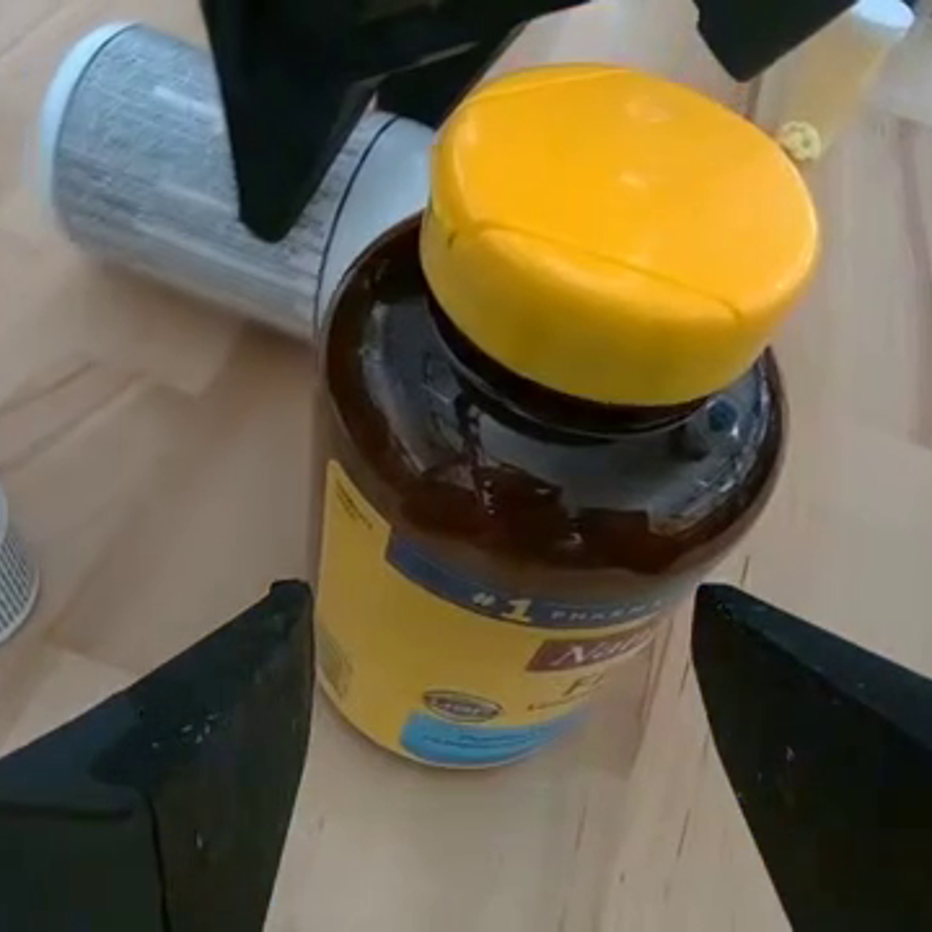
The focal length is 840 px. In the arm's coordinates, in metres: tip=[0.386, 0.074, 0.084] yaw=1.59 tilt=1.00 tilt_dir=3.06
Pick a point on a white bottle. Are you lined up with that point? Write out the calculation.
White bottle: pixel (135, 169)
Where the gripper would land if lowered vertically: (497, 653)
Error right in the picture ≈ -0.082 m
Error up in the picture ≈ 0.137 m
Picture right, in the arm's axes = (cos(yaw), sin(yaw)) = (cos(1.59), sin(1.59)) = (-0.019, 1.000)
Picture up, in the arm's axes = (-sin(yaw), cos(yaw)) = (-1.000, -0.019)
Move = error right * picture right + error up * picture up = -0.082 * (-0.019, 1.000) + 0.137 * (-1.000, -0.019) = (-0.135, -0.085) m
New position = tip + move = (0.386, 0.074) + (-0.135, -0.085) = (0.251, -0.011) m
Length of the move = sqrt((-0.135)^2 + (-0.085)^2) = 0.160 m
Lined up (within 0.02 m)? 0.160 >= 0.02, so no
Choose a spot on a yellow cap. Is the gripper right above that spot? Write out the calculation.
Yellow cap: pixel (617, 229)
Where the gripper would land if lowered vertically: (497, 653)
Error right in the picture ≈ 0.004 m
Error up in the picture ≈ 0.027 m
Picture right, in the arm's axes = (cos(yaw), sin(yaw)) = (cos(1.59), sin(1.59)) = (-0.019, 1.000)
Picture up, in the arm's axes = (-sin(yaw), cos(yaw)) = (-1.000, -0.019)
Move = error right * picture right + error up * picture up = 0.004 * (-0.019, 1.000) + 0.027 * (-1.000, -0.019) = (-0.027, 0.003) m
New position = tip + move = (0.386, 0.074) + (-0.027, 0.003) = (0.359, 0.077) m
Length of the move = sqrt((-0.027)^2 + 0.003^2) = 0.027 m
Lined up (within 0.02 m)? 0.027 >= 0.02, so no
